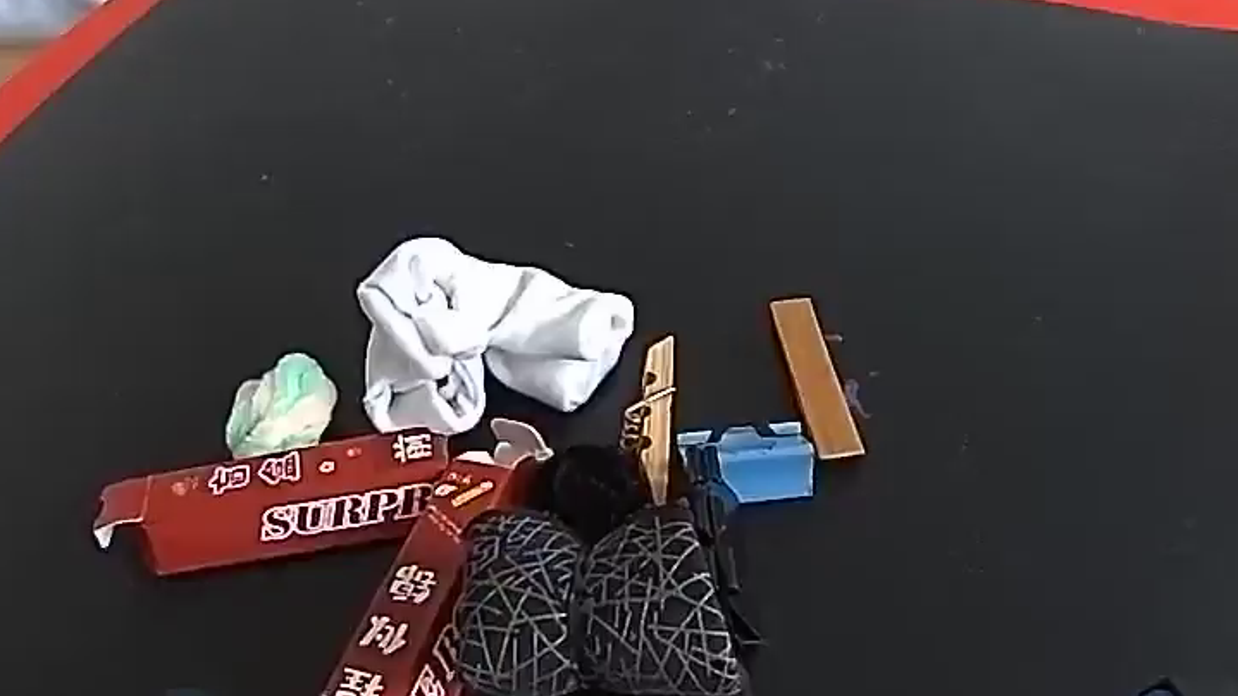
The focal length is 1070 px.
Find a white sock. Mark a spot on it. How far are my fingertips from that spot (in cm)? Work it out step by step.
Where the fingertips would meet: pixel (681, 693), depth ~ 12.9 cm
White sock: pixel (486, 335), depth ~ 26.8 cm
Ahead = object depth - fingertip depth = 26.8 - 12.9 = 13.9 cm
Right of the fingertips ~ -4.8 cm
Down from the fingertips ~ -5.3 cm
Straight-line distance = sqrt(ahead**2 + right**2 + down**2) = sqrt(13.9**2 + (-4.8)**2 + (-5.3)**2) = 15.6 cm
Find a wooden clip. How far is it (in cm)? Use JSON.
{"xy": [655, 395], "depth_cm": 27.0}
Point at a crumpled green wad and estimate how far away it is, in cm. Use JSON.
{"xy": [281, 400], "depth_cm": 26.4}
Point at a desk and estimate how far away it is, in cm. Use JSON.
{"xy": [1018, 111], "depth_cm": 39.0}
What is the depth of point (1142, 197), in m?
0.347
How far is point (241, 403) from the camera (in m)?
0.265
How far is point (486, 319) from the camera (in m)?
0.268
